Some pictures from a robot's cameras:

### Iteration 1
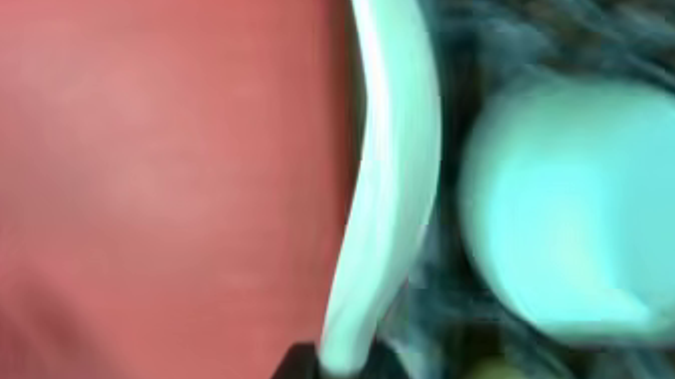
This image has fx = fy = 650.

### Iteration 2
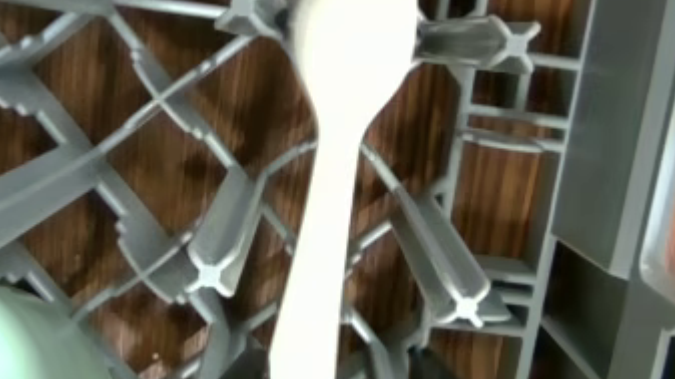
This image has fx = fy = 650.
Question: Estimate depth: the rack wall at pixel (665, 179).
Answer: approximately 16.4 cm

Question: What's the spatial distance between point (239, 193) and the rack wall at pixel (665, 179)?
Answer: approximately 10.9 cm

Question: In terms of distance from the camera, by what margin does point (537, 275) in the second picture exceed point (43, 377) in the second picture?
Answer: approximately 5.7 cm

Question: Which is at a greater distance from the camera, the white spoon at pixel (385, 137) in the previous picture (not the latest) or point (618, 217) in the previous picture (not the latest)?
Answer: point (618, 217) in the previous picture (not the latest)

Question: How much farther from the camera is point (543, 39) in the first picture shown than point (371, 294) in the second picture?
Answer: 11.6 cm

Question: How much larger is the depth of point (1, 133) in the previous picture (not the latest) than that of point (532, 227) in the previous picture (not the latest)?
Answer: approximately 20.4 cm

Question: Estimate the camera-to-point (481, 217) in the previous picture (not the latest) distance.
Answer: approximately 27.6 cm

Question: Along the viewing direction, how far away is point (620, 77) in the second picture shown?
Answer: approximately 17.5 cm

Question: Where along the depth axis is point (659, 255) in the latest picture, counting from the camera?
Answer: approximately 16.8 cm

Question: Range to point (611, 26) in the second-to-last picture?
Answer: approximately 33.5 cm

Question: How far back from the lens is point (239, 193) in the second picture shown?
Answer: approximately 17.2 cm

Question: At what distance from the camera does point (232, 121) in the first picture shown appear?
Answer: approximately 41.0 cm

